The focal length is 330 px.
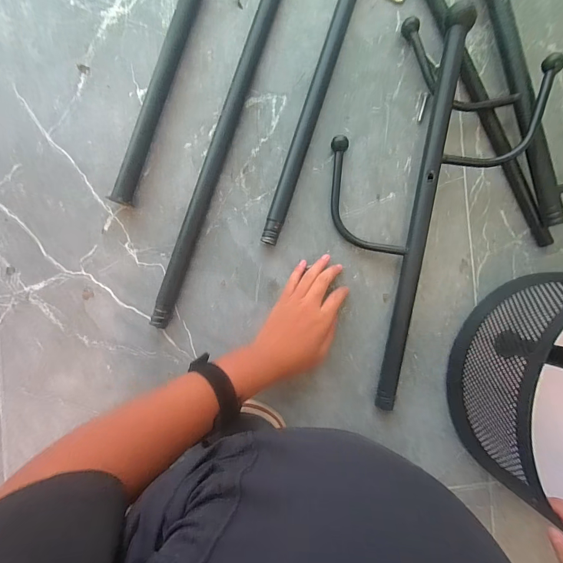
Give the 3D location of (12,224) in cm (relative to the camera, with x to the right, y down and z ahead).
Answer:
(-36.7, -7.7, 44.4)

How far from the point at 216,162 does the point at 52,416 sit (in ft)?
1.345

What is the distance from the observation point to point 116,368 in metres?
0.450

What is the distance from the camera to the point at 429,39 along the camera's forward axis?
0.480 meters

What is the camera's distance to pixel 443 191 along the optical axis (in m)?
0.482

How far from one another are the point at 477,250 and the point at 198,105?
0.449 metres

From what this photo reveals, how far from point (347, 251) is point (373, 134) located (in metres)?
0.174

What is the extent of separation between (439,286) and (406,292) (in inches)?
2.61

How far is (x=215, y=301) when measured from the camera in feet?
1.513

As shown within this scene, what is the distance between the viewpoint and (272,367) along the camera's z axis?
1.227ft

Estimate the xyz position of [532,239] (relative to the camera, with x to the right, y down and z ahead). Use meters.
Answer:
(0.359, -0.059, 0.484)

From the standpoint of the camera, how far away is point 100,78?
456mm

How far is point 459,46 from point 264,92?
10.25 inches

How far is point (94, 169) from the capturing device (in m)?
0.454

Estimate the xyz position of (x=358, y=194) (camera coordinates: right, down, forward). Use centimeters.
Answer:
(11.1, -12.4, 47.9)

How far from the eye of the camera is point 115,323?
17.78 inches

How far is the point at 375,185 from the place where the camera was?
1.579ft

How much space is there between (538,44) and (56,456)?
2.514 ft
